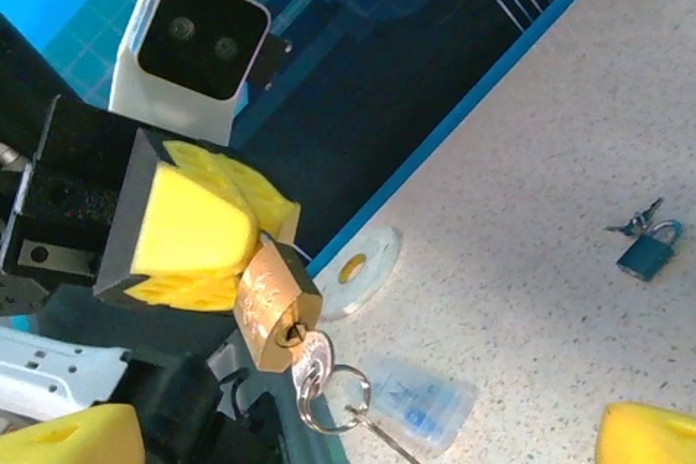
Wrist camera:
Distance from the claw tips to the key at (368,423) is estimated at 34.7 cm.
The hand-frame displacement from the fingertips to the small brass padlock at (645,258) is 17.0 cm right, 10.0 cm down and 23.1 cm forward.
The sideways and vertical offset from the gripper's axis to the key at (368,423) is 0.4 cm right and 24.7 cm down.
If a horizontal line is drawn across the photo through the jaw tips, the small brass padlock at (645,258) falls above it.
